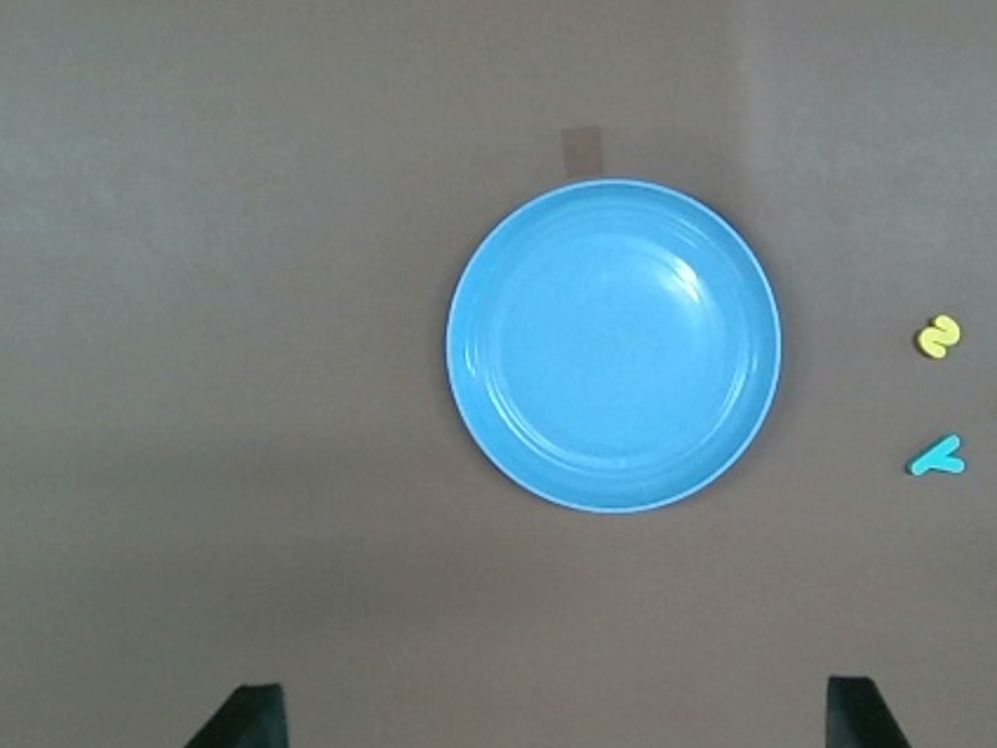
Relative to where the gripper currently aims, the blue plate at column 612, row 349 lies 0.6 cm right and 3.0 cm up.
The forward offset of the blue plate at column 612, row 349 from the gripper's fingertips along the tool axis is 39.7 cm.
